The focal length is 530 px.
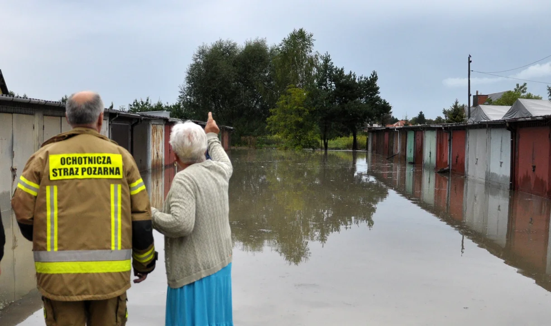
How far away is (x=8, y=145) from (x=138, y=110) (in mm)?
46071

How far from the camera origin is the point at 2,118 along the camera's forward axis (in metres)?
10.5

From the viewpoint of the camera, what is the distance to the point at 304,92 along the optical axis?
51.8m

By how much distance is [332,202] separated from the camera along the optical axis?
524 inches

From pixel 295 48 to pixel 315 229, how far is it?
152 feet

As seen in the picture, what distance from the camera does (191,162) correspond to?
3.21 meters

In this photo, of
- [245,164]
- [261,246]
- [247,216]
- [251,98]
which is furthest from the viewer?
[251,98]

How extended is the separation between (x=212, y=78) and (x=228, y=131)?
31.0ft

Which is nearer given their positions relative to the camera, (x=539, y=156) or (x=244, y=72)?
(x=539, y=156)

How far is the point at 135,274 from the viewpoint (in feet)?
9.95

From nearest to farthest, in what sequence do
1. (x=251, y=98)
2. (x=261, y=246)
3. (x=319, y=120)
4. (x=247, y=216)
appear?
(x=261, y=246) < (x=247, y=216) < (x=319, y=120) < (x=251, y=98)

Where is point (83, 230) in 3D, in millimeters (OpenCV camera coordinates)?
(-972, 341, 2672)

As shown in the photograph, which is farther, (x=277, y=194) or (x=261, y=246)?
(x=277, y=194)

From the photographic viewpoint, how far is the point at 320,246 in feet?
26.6

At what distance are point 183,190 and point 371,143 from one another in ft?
162

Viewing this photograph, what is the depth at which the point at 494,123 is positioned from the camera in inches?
707

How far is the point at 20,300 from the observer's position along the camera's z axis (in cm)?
532

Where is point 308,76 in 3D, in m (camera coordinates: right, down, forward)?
(3.39, -9.02, 54.78)

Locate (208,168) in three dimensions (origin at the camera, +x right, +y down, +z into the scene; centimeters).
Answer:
(-40, 3, 319)

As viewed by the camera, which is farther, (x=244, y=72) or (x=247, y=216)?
(x=244, y=72)

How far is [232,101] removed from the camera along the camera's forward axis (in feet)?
200

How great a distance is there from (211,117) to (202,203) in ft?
2.77

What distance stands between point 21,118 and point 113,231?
983 cm
